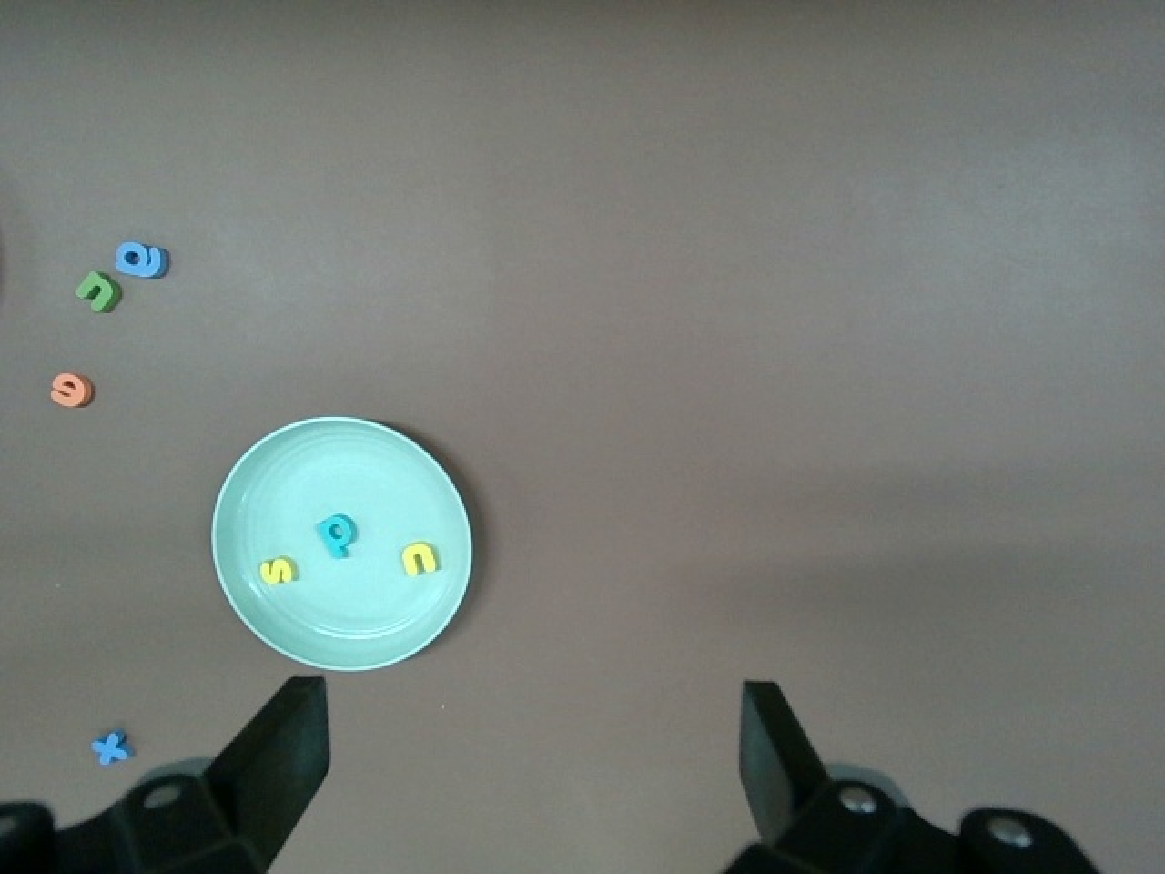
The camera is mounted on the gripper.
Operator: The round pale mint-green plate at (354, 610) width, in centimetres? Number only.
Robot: 20
